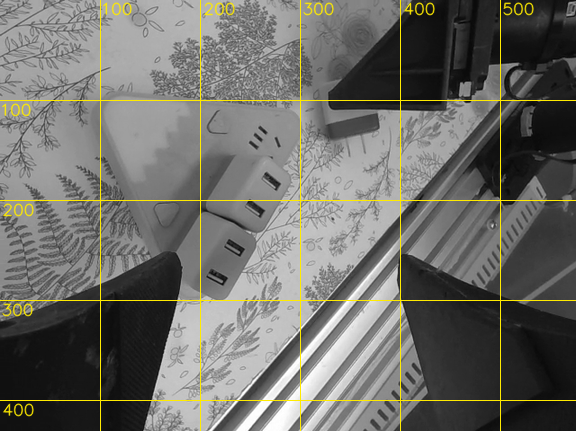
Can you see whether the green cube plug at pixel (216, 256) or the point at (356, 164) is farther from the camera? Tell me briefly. The point at (356, 164) sits farther back.
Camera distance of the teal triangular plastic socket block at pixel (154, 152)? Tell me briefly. Around 20.8 cm.
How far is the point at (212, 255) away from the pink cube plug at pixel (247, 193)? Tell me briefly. Just about 3.9 cm.
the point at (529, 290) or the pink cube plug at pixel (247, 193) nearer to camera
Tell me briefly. The pink cube plug at pixel (247, 193) is nearer the lens.
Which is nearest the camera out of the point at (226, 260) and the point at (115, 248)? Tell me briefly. The point at (226, 260) is in front.
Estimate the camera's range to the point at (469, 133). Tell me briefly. It's 37.2 cm away.
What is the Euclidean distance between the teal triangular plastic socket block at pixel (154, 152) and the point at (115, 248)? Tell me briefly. Around 7.6 cm, point to point.
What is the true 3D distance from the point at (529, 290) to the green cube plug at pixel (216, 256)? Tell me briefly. It's about 40.6 cm.
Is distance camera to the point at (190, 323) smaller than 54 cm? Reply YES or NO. YES
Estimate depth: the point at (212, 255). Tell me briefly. About 18.3 cm from the camera.
